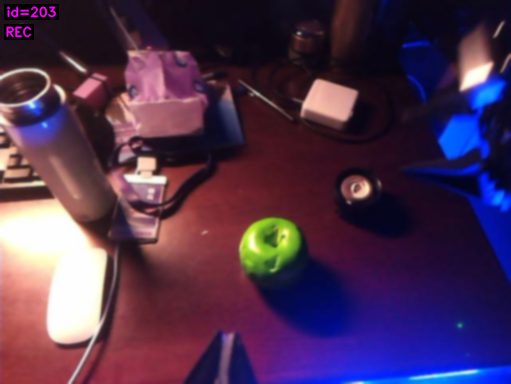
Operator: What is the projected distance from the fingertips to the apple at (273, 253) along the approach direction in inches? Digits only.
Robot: 9.8
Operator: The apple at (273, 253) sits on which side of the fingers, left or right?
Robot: right
